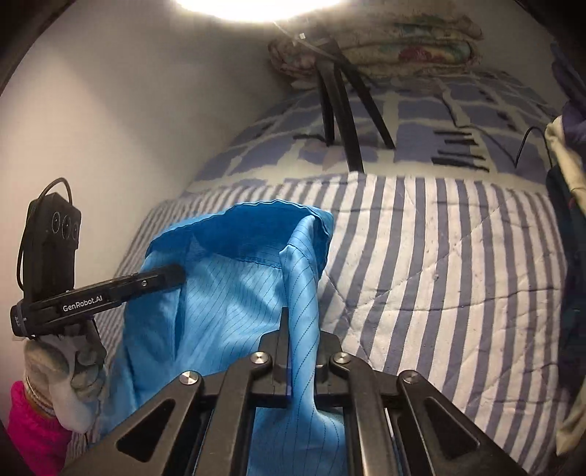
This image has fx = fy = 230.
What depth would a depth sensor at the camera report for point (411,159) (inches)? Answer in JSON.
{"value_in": 9.0}

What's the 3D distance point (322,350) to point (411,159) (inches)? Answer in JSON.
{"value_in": 9.7}

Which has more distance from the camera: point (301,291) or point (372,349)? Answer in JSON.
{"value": "point (372,349)"}

